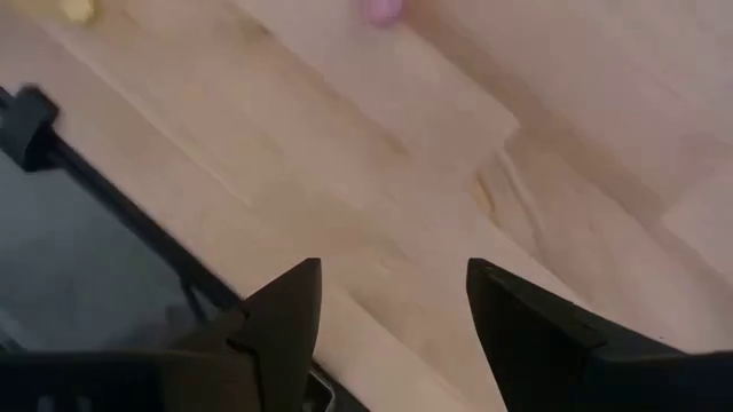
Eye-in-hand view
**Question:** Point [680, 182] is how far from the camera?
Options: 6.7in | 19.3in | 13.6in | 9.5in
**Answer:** 6.7in

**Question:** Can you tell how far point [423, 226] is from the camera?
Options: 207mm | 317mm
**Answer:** 207mm

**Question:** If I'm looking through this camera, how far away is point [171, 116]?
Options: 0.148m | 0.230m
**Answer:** 0.230m

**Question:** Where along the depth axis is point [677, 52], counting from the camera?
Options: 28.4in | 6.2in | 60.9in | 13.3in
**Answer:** 6.2in

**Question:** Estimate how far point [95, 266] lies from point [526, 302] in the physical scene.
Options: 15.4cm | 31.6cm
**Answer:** 31.6cm

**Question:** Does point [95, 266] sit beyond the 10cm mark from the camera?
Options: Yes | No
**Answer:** Yes

